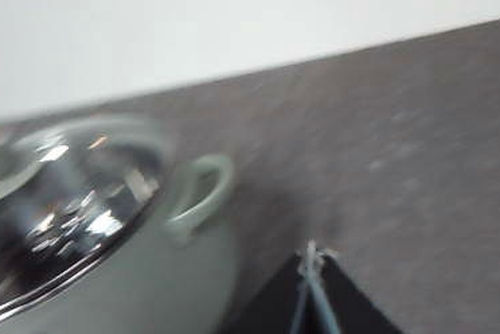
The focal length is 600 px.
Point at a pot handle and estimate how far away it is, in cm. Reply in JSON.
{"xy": [190, 214], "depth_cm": 39.6}
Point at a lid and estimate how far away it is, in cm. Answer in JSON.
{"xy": [28, 210], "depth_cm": 51.0}
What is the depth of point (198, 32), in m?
0.84
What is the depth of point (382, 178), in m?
0.56
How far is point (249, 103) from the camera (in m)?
0.78
